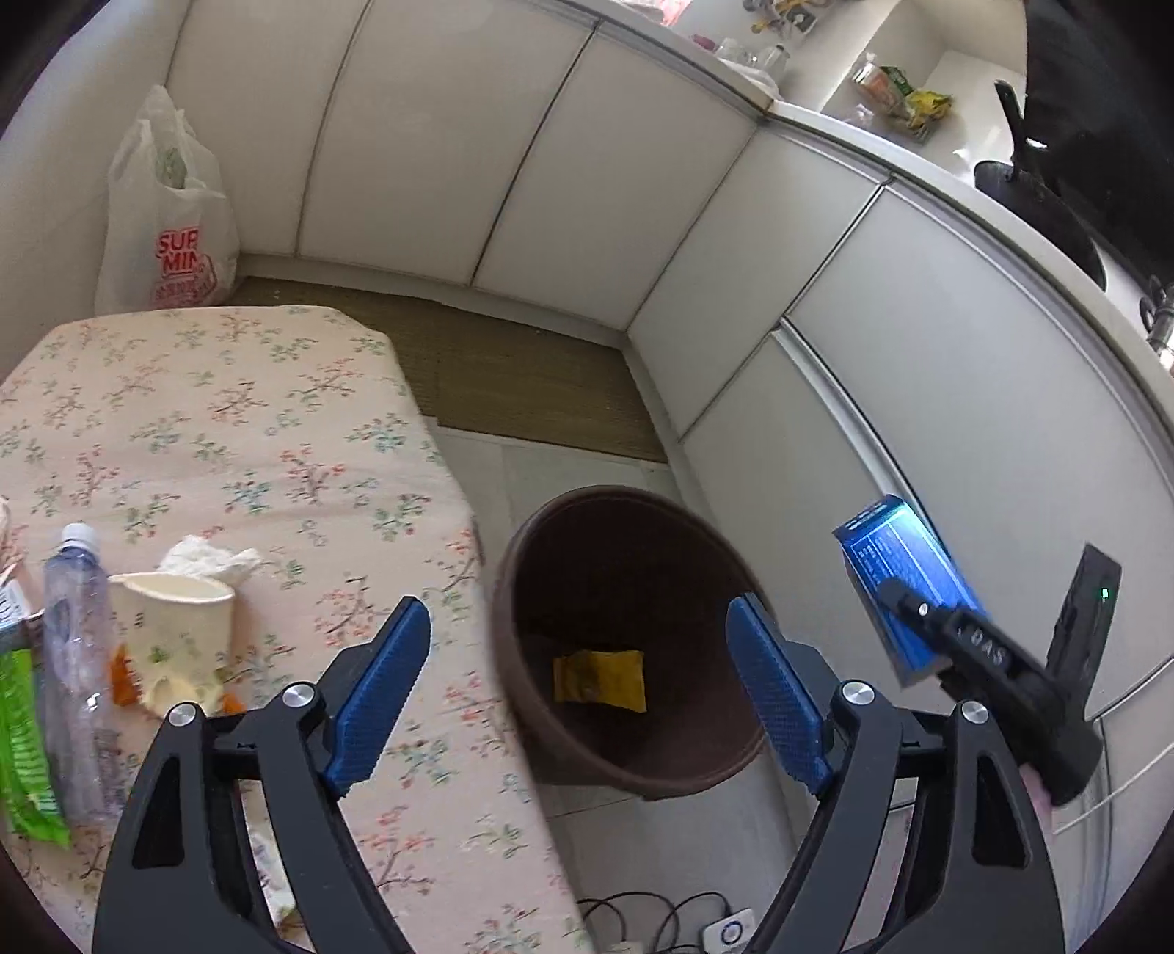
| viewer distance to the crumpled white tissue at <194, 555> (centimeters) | 19.0 |
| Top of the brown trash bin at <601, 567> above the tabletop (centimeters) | 3.4 |
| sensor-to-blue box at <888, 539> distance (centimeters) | 23.4 |
